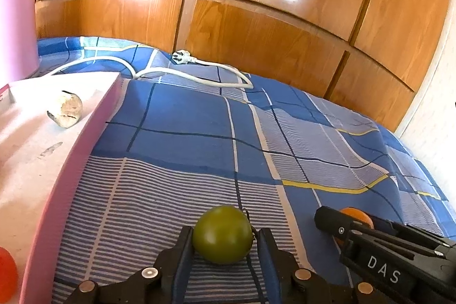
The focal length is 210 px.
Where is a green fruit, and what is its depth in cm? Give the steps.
Location: (222, 234)
Endpoints: (197, 221), (251, 248)
Apparent size = √((251 - 197)² + (248 - 221)²) = 60 px
Actual size ≈ 3.2 cm
Distance = focal length · actual size / apparent size = 210 · 3.2 / 60 = 11.2 cm
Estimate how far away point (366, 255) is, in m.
0.08
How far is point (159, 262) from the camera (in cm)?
8.2
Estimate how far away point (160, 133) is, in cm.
19.6
